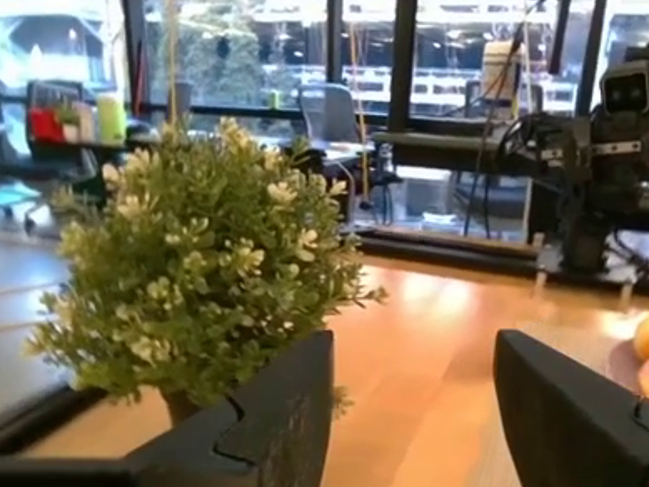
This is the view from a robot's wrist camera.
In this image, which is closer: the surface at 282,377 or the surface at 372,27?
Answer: the surface at 282,377
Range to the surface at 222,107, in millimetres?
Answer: 4077 mm
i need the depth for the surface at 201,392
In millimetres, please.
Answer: 286 mm
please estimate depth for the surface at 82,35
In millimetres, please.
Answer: 4440 mm
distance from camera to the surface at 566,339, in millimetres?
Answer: 571 mm
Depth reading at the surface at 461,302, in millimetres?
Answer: 675 mm
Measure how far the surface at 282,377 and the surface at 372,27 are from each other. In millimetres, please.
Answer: 3692 mm
